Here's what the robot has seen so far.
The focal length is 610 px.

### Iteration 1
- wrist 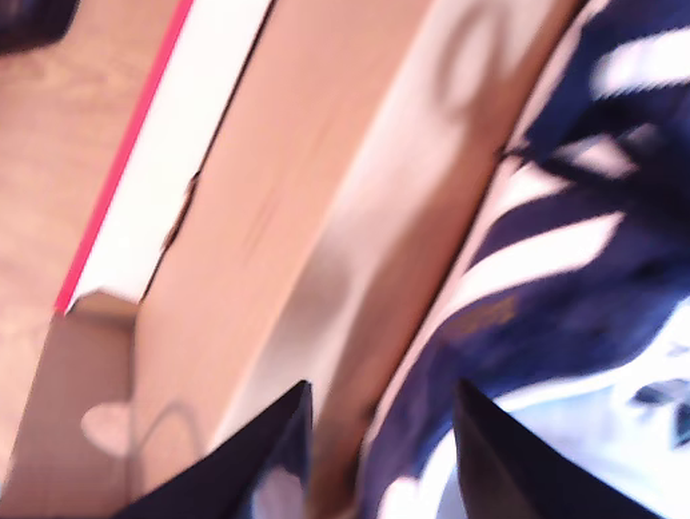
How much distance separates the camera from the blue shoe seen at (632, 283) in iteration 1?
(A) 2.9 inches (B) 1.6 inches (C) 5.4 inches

C

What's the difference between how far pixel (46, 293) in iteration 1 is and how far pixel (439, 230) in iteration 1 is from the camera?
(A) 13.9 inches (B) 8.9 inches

B


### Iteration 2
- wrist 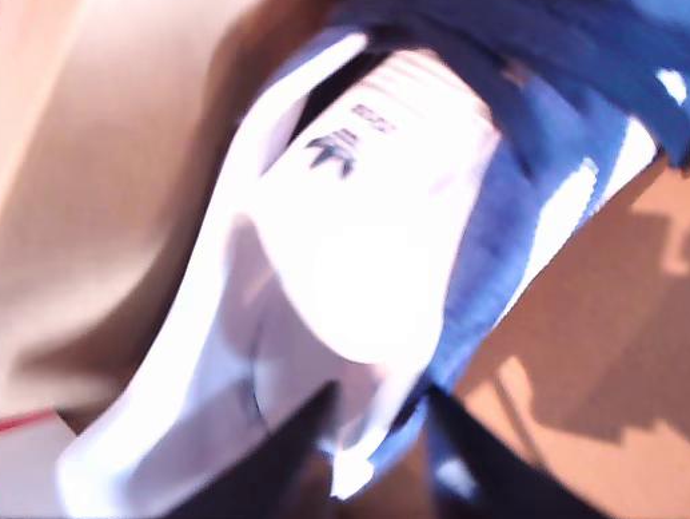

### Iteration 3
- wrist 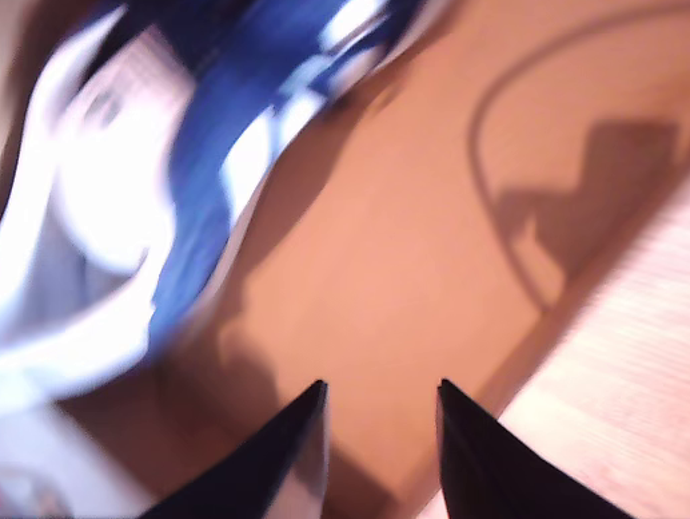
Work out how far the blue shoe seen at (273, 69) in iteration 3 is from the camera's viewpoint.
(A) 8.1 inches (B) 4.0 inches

A

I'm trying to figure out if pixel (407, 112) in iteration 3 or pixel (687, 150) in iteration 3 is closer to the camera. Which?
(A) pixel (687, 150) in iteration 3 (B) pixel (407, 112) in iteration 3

A

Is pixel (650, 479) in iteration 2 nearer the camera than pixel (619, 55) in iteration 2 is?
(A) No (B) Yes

A

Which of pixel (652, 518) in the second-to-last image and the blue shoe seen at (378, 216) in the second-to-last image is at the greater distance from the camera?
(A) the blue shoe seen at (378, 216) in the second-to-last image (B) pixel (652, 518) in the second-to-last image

B

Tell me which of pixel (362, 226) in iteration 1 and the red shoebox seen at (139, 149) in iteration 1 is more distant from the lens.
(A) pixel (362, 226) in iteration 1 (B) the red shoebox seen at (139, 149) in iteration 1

B

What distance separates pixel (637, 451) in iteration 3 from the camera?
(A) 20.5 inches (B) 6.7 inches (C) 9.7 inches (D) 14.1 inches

C

